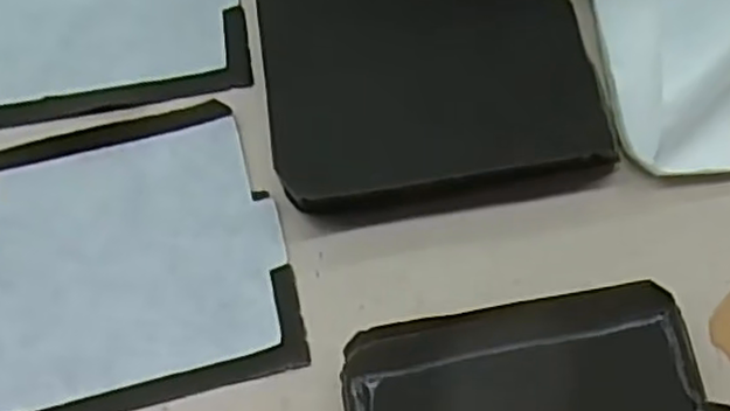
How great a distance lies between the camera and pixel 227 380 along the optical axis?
324 millimetres

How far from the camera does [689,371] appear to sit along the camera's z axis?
293 millimetres

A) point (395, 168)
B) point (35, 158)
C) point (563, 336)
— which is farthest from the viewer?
point (35, 158)

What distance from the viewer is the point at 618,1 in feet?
1.228

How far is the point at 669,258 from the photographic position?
32.2cm

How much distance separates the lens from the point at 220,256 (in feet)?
1.128

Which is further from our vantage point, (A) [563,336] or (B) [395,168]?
(B) [395,168]

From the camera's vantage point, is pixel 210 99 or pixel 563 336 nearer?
pixel 563 336

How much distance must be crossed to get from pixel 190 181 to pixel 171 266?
0.039 meters

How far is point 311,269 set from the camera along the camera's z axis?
339 mm

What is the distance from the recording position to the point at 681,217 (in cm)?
33.1

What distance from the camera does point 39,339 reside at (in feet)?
1.096

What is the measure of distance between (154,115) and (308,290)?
0.351 ft

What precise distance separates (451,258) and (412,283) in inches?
0.74

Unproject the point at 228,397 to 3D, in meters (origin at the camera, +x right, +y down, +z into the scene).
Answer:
(-0.052, 0.074, 0.320)

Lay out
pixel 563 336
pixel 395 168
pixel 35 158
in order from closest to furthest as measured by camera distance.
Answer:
1. pixel 563 336
2. pixel 395 168
3. pixel 35 158

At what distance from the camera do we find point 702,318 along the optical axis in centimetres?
31.0

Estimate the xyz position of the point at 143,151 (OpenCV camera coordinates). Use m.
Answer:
(-0.095, -0.023, 0.369)

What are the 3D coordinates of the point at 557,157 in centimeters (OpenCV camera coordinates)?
(7.9, -2.0, 33.3)

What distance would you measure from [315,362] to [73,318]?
0.098 meters

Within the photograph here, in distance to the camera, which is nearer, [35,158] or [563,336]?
[563,336]

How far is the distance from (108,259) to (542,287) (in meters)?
0.177

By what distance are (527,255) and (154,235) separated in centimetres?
15.4
